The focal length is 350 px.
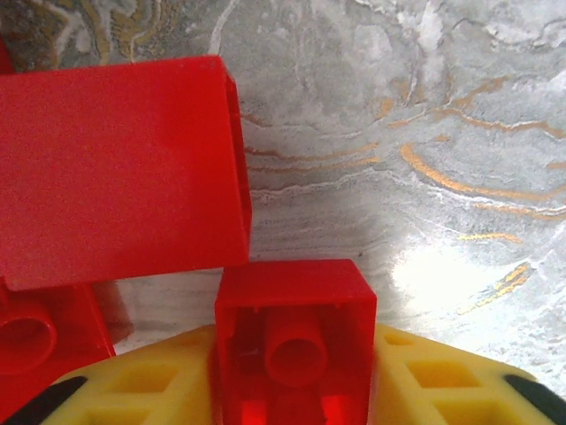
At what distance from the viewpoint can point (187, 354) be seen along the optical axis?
0.072 meters

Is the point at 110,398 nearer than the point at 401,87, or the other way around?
the point at 110,398

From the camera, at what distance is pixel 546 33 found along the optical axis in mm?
81

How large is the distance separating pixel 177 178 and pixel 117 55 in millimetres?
43

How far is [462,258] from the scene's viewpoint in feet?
0.307

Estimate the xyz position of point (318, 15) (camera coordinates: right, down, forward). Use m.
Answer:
(0.007, -0.044, 0.076)

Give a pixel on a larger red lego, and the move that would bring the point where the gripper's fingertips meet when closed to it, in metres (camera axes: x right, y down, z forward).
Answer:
[119,169], offset (-0.026, -0.041, -0.042)

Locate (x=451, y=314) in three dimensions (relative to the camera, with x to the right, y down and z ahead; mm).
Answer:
(47, 29, 98)

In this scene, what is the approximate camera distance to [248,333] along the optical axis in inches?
2.98

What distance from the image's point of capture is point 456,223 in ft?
0.299

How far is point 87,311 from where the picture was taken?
3.17 inches

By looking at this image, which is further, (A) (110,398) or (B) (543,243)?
(B) (543,243)

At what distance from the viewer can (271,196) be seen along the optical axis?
0.085 meters

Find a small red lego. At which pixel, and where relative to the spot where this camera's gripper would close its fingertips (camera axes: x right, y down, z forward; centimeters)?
[296, 297], offset (0.1, -1.8, -2.1)

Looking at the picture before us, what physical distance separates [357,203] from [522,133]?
0.147 ft

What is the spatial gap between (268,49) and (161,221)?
0.155 ft

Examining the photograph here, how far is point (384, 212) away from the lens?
0.089 m

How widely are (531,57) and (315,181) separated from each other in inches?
2.33
